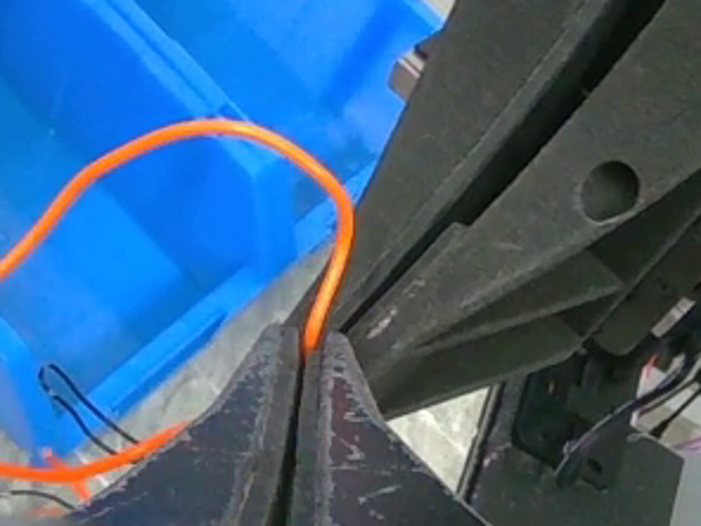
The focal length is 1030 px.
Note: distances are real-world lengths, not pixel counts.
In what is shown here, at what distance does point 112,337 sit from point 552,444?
10.14 inches

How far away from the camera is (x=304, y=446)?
0.327ft

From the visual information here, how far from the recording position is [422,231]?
0.528 feet

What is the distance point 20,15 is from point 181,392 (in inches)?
8.23

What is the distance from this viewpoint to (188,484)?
89mm

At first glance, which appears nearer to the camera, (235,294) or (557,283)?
(557,283)

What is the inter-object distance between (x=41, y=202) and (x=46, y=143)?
0.120ft

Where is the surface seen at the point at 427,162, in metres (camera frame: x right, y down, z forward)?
(0.012, -0.016, 0.160)

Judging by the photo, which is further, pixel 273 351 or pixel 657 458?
pixel 657 458

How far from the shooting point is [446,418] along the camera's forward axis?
23.03 inches

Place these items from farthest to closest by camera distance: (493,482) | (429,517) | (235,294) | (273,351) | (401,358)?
(493,482)
(235,294)
(401,358)
(273,351)
(429,517)

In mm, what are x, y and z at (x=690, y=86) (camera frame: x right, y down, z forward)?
(47, -24, 140)

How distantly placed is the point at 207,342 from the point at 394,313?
0.359 metres

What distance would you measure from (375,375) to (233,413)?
0.058 meters

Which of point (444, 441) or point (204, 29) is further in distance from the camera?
point (204, 29)

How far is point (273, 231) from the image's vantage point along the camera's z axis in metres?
0.497

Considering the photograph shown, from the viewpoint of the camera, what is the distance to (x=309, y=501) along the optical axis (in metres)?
0.085

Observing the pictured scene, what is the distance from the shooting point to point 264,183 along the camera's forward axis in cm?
47.4

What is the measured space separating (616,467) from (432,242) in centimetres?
48.1

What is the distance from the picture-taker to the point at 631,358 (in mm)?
611

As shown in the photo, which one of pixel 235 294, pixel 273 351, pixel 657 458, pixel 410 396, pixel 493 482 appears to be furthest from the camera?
pixel 657 458

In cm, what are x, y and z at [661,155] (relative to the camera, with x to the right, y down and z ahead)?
(4.4, -1.5, 14.5)

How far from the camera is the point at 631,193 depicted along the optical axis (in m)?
0.151
